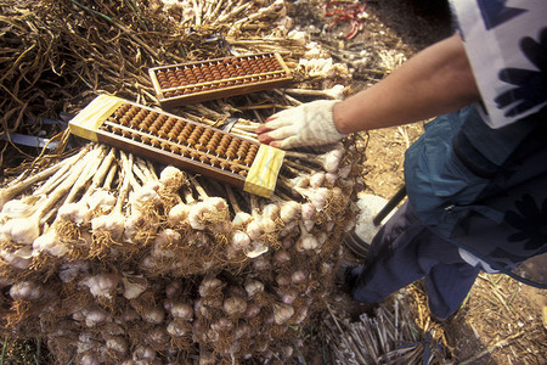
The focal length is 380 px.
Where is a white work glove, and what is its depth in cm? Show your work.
Position in the image: (302, 127)
Edge pixels: (259, 134), (333, 121)
Span in pixels = √((333 - 259)² + (134 - 121)²) = 75 px
True span ≈ 14.6 cm
Distance = focal length · true span / span in pixels = 380 · 14.6 / 75 = 74.0 cm
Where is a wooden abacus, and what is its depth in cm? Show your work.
Position in the image: (179, 144)
Edge pixels: (74, 117), (276, 173)
Span in pixels = √((276 - 74)² + (173 - 117)²) = 210 px
True span ≈ 38.2 cm
Distance = focal length · true span / span in pixels = 380 · 38.2 / 210 = 69.1 cm
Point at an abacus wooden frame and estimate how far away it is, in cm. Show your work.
Position in the image: (224, 89)
Edge pixels: (154, 89), (291, 73)
Span in pixels = √((291 - 154)² + (89 - 73)²) = 138 px
True span ≈ 29.0 cm
Distance = focal length · true span / span in pixels = 380 · 29.0 / 138 = 79.9 cm
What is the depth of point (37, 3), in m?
0.800
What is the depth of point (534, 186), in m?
0.580
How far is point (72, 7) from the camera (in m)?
0.802
